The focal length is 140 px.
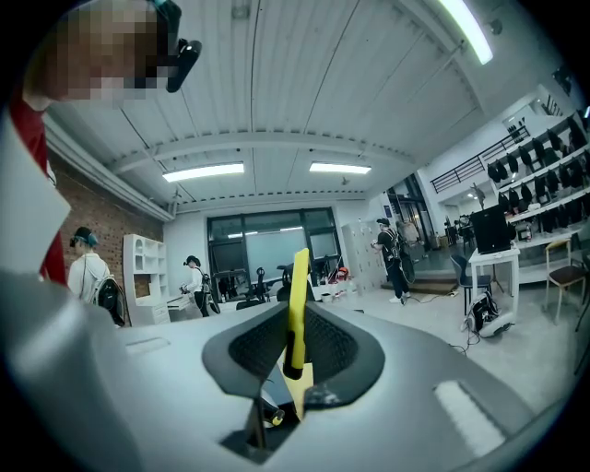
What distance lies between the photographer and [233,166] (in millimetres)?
1654

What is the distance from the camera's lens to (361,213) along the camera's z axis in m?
3.909

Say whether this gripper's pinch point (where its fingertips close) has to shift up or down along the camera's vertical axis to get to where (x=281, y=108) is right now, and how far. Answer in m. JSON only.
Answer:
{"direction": "up", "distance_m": 1.503}

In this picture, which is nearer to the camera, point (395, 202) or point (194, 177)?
point (194, 177)

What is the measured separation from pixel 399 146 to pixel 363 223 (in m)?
1.959

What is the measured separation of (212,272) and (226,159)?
2.634 metres

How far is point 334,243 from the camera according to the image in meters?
3.924

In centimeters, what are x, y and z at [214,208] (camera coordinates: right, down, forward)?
(-196.9, -59.2, 302.9)

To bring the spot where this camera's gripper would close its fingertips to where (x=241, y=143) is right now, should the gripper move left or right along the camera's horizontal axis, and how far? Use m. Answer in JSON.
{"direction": "left", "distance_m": 0.687}

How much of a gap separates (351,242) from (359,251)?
0.939 feet

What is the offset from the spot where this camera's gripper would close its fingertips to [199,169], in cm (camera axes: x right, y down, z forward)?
(-126.3, -89.7, 140.8)

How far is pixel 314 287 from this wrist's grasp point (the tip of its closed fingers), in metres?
3.489

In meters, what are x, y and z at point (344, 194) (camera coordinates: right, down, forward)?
(1.382, -1.143, 3.830)

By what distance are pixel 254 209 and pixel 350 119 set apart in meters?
2.841

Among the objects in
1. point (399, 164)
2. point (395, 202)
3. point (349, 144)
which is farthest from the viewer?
point (395, 202)

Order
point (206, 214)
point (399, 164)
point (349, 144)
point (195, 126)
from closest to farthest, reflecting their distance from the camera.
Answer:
1. point (195, 126)
2. point (349, 144)
3. point (399, 164)
4. point (206, 214)

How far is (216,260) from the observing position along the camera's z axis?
10.443 ft

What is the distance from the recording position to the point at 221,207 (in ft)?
10.090

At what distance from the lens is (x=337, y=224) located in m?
3.803

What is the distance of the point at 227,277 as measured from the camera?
3.164 metres

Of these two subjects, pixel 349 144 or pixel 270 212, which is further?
pixel 270 212

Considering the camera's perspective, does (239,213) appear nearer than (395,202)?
Yes

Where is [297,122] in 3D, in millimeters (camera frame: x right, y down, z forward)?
(10, -1441, 1519)

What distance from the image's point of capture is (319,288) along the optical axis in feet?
10.613

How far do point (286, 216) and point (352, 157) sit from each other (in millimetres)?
2210

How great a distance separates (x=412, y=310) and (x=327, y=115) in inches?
126.74

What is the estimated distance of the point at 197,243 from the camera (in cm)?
288.1
